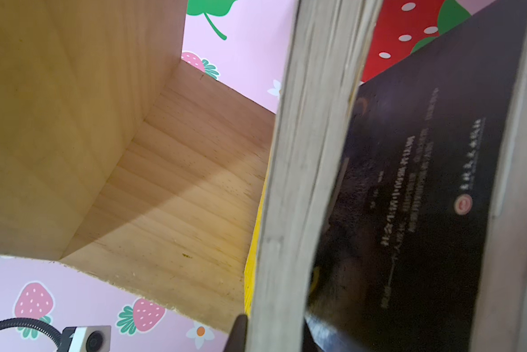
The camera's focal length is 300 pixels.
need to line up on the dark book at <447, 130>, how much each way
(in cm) Right by 7.2 centimetres and up by 4.3 centimetres
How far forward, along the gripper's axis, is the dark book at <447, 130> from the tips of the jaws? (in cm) 5.0 centimetres
